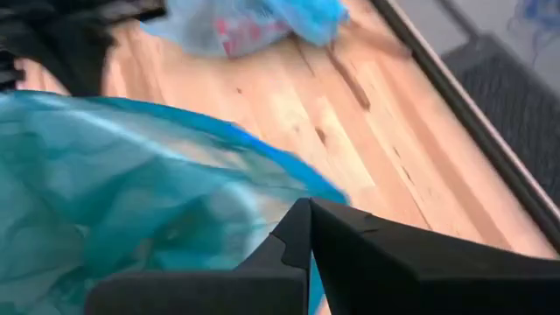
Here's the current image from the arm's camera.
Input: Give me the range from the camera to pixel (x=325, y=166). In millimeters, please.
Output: 464 millimeters
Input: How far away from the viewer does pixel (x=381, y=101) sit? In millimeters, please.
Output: 500 millimeters
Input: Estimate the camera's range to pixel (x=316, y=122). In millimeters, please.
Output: 493 millimeters
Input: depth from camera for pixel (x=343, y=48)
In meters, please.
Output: 0.544 meters
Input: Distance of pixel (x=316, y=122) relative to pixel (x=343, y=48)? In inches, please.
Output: 6.6 inches
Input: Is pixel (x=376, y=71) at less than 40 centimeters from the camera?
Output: no
